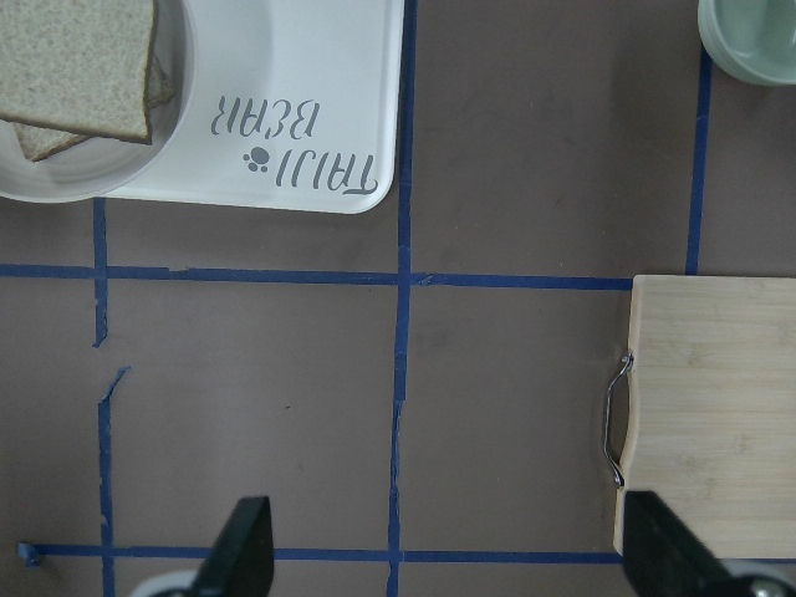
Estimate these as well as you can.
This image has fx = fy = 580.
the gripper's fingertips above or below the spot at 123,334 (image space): below
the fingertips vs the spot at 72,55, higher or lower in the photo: lower
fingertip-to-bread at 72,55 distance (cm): 36.6
